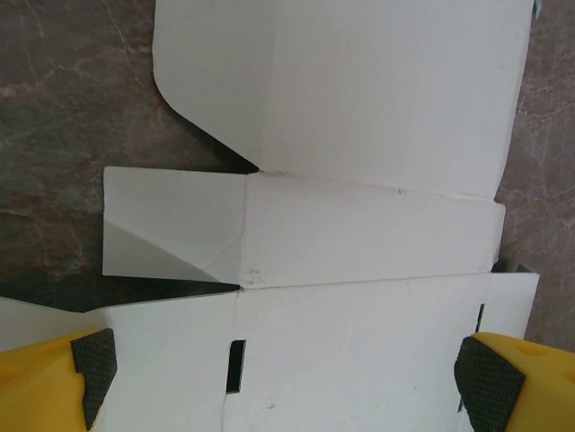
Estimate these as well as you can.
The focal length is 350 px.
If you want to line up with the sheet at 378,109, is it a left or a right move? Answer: Right.
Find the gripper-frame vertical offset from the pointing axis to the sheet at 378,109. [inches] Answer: The gripper should go 1.9 inches up.
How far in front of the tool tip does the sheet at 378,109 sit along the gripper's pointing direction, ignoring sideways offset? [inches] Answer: That'd be 3.5 inches.
